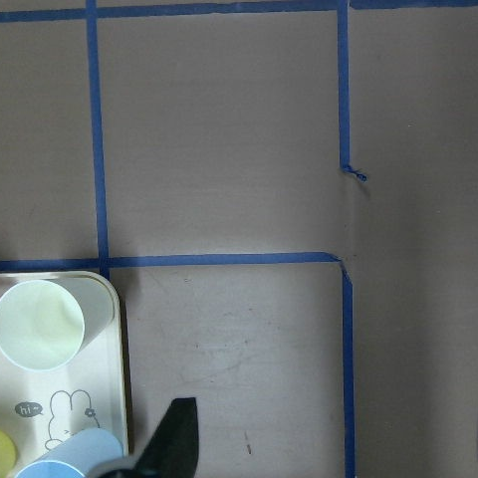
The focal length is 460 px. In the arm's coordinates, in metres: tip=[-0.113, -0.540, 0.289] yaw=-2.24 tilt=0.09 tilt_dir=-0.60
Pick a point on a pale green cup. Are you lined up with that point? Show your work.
Pale green cup: at (42, 325)
Going straight down, the gripper lands at: (324, 293)
Error right in the picture ≈ -0.268 m
Error up in the picture ≈ -0.022 m
Picture right, in the arm's axes = (cos(yaw), sin(yaw)) = (cos(-2.24), sin(-2.24)) = (-0.620, -0.784)
Picture up, in the arm's axes = (-sin(yaw), cos(yaw)) = (0.784, -0.620)
Move = error right × picture right + error up × picture up = -0.268 × (-0.620, -0.784) + (-0.022) × (0.784, -0.620) = (0.149, 0.224) m
New position = tip + move = (-0.113, -0.540) + (0.149, 0.224) = (0.036, -0.316) m
Length of the move = √(0.149² + 0.224²) = 0.269 m
Lined up (within 0.02 m)? 0.269 ≥ 0.02, so no
